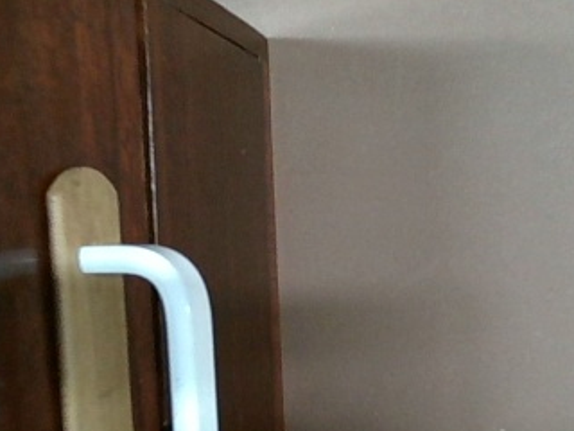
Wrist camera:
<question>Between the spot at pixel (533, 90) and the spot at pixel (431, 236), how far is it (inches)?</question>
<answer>3.0 inches.</answer>
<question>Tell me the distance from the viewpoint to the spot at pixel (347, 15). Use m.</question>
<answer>0.327 meters.</answer>
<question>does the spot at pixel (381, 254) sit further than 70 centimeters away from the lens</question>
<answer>No.</answer>
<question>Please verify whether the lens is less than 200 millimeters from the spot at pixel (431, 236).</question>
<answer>No.</answer>
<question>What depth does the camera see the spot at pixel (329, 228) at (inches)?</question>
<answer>13.0 inches.</answer>
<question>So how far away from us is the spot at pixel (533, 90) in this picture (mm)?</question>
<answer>298 millimeters.</answer>
